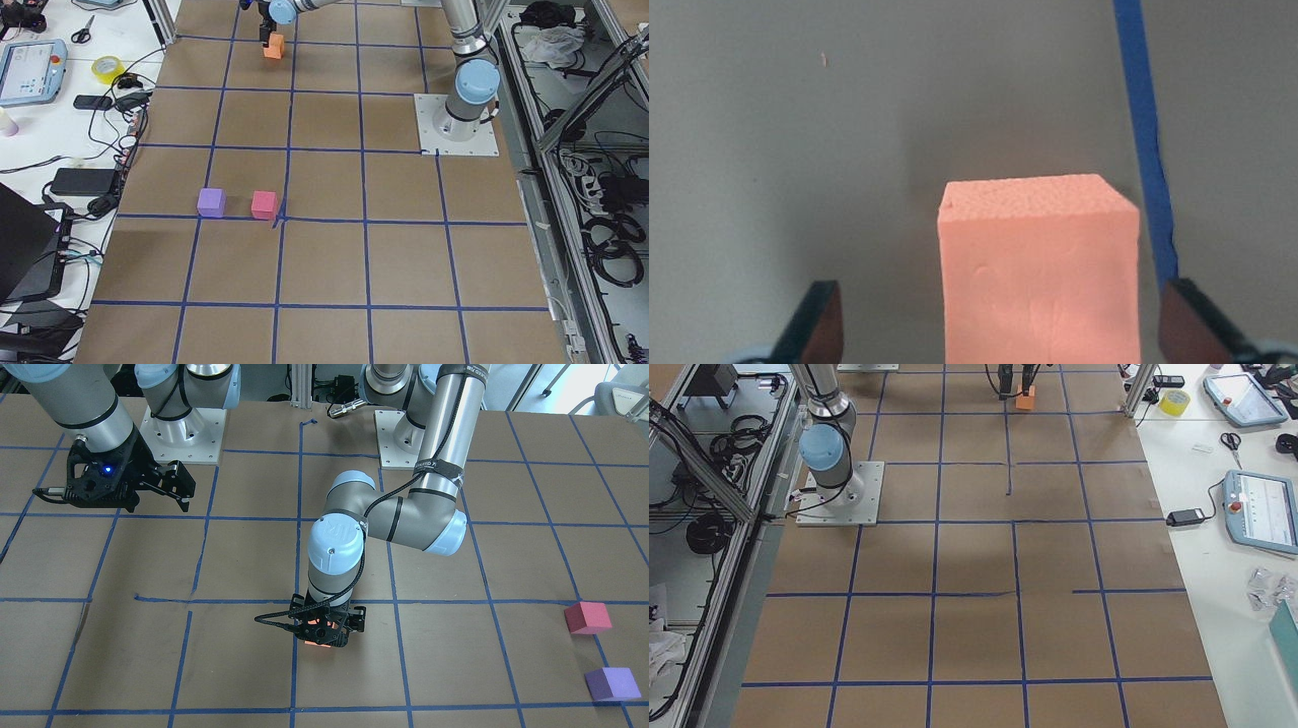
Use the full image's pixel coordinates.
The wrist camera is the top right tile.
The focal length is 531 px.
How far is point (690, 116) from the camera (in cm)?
21.2
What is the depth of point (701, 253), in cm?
22.1
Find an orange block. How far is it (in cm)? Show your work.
Position in the image: (1039, 297)
Edge pixels: (943, 300), (1138, 291)
Apparent span = sqrt((1138 - 943)^2 + (300 - 291)^2) = 195 px
Real span: about 5.7 cm
Depth = focal length * real span / apparent span = 531 * 5.7 / 195 = 15.5 cm
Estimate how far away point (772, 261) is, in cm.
22.1
